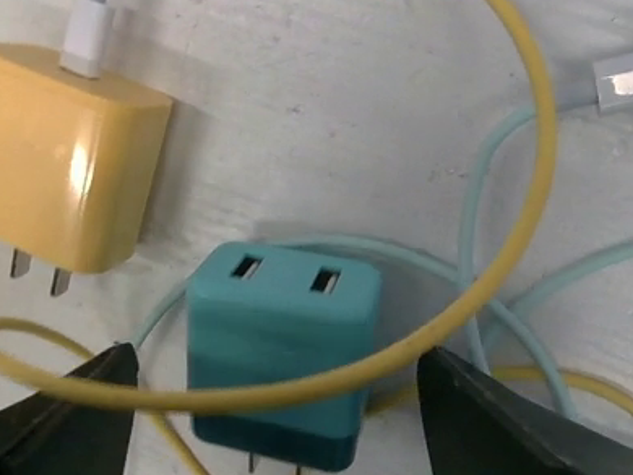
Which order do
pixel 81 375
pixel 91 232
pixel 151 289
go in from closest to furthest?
pixel 81 375 < pixel 91 232 < pixel 151 289

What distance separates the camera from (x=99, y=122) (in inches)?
5.28

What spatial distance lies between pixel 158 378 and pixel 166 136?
0.068 meters

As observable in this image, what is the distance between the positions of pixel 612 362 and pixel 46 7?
160 millimetres

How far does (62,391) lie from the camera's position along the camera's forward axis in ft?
0.347

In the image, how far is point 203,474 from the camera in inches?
7.13

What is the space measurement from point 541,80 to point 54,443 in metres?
0.114

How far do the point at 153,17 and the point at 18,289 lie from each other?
8.8 cm

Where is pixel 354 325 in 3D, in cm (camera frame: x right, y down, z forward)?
(0.7, 1.7, 12.3)

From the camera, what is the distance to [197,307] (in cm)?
12.8

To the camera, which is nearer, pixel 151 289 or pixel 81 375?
pixel 81 375

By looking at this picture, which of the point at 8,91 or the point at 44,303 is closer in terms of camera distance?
the point at 8,91

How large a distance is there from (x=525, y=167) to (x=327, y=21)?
5.4cm

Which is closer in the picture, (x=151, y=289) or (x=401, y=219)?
(x=401, y=219)

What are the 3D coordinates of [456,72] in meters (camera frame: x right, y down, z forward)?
(0.030, -0.035, 0.140)

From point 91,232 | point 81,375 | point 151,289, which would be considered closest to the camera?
point 81,375

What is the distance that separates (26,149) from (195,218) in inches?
1.70

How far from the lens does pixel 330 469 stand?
0.136 m

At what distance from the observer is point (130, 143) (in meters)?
0.141

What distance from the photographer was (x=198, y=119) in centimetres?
15.6

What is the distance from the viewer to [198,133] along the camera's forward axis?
15.7 centimetres

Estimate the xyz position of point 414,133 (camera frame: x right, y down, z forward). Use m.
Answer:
(0.022, -0.023, 0.145)

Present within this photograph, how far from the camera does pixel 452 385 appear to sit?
4.80 inches
